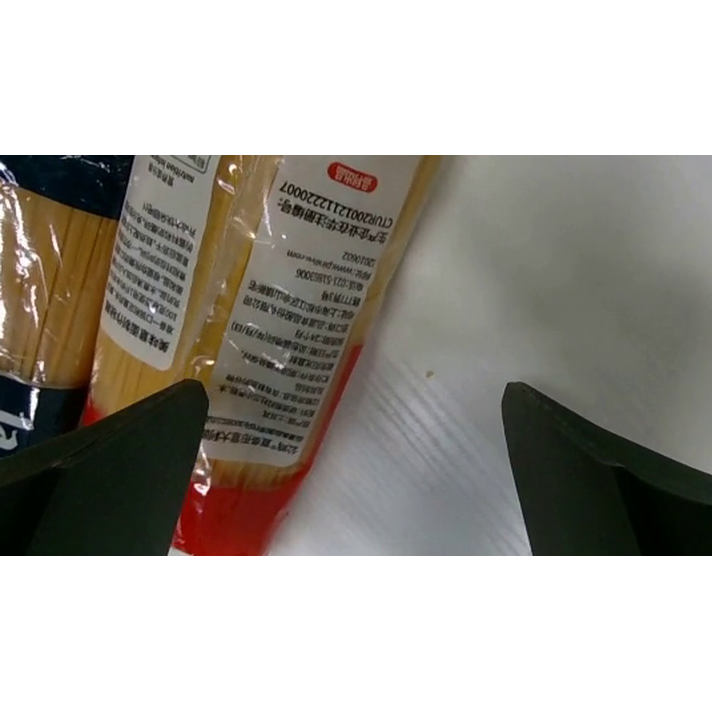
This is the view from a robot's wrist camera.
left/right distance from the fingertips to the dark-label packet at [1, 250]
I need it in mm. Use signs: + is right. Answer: -110
